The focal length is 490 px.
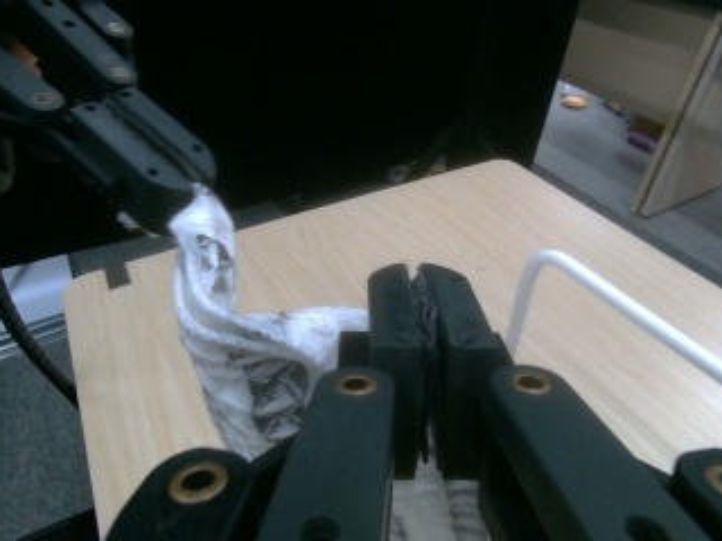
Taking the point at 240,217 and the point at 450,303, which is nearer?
the point at 450,303

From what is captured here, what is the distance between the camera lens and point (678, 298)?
0.493 meters

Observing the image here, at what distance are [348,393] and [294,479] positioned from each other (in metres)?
0.017

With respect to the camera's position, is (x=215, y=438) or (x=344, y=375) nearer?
(x=344, y=375)

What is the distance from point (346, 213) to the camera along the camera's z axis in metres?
0.597

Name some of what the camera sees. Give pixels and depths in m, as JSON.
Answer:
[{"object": "cloth", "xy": [251, 339], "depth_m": 0.108}]

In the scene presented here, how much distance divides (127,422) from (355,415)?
37.2cm

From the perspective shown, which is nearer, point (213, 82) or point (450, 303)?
point (450, 303)

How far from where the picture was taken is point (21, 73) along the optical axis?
13.6cm

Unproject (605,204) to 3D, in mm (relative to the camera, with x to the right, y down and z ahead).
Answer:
(880, -239, 1748)

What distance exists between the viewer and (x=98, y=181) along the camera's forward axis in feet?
0.457

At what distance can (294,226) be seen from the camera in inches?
22.57

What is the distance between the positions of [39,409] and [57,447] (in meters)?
0.124

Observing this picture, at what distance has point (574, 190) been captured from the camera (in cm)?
181.5

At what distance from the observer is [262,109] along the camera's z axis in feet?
3.887

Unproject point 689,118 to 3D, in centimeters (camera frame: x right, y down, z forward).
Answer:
(99.6, -46.2, 146.5)

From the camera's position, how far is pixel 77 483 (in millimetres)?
971

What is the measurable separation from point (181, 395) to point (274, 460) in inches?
14.31
